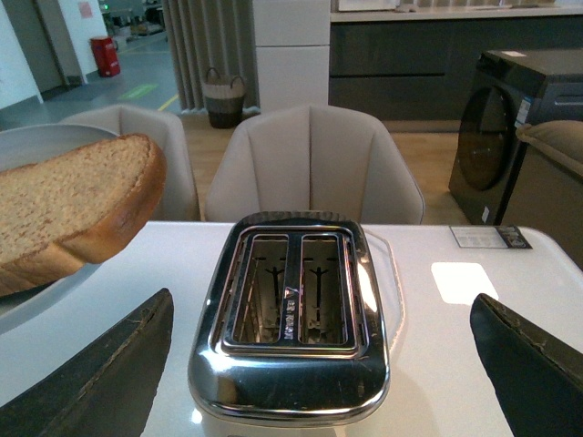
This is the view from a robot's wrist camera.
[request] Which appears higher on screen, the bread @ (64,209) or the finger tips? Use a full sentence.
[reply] The bread @ (64,209) is higher in the picture.
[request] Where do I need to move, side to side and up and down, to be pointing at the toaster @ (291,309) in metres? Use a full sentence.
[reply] The gripper is lined up with the toaster @ (291,309) once it moves 0.008 meters to the left and 0.148 meters down.
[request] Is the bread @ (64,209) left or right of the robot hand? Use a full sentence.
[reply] With respect to the fingers, the bread @ (64,209) is located on the left.
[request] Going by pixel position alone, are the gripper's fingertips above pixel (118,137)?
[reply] No.
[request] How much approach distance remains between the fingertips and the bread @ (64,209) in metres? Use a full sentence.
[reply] The bread @ (64,209) lies ahead of the gripper tips, along the gripper axis, by 0.097 meters.
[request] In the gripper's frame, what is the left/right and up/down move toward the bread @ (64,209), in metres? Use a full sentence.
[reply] To line the gripper up with the bread @ (64,209) in its own frame, it should move 0.132 meters to the left and 0.022 meters down.
